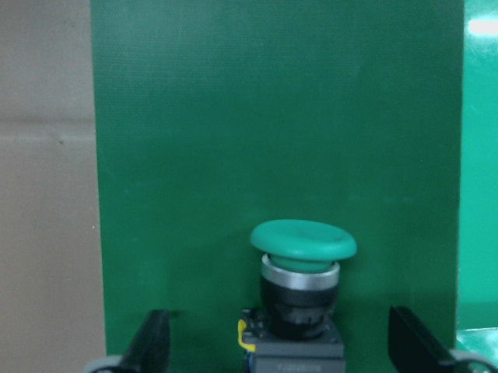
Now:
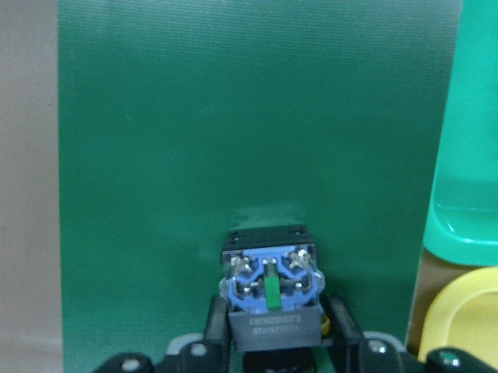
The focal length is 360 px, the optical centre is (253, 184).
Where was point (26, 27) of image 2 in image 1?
[39, 202]
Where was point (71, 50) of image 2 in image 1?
[112, 277]
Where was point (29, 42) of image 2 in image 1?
[44, 216]
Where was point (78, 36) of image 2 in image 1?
[118, 264]
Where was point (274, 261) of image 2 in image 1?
out of view
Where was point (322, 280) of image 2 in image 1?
moved
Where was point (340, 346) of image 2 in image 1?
on the gripper
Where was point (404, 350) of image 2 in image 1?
on the gripper
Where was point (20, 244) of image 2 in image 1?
out of view
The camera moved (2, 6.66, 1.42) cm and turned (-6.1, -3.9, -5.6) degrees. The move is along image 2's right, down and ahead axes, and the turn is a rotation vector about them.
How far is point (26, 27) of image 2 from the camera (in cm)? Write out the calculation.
Same point in image 1: (39, 202)
Lens distortion: small
With the camera's turn undone = (39, 202) rotated by (6.1, 3.9, 5.6) degrees = (71, 145)
Parallax in y = 145 - 27 = 118 px
Pixels from centre = 145 - 184 = -39 px
Depth = (focal length × move down - pixels from centre × move ahead) / parallax = (360 × 6.66 - (-39) × 1.42) / 118 = (2397.6 - (-55.38)) / 118 = 2452.98 / 118 = 20.8 cm
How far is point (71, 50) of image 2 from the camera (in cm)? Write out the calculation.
Same point in image 1: (112, 277)
Lens distortion: small
With the camera's turn undone = (112, 277) rotated by (6.1, 3.9, 5.6) degrees = (136, 223)
Parallax in y = 223 - 50 = 173 px
Pixels from centre = 223 - 184 = 39 px
Depth = (focal length × move down - pixels from centre × move ahead) / parallax = (360 × 6.66 - 39 × 1.42) / 173 = (2397.6 - 55.38) / 173 = 2342.22 / 173 = 13.5 cm
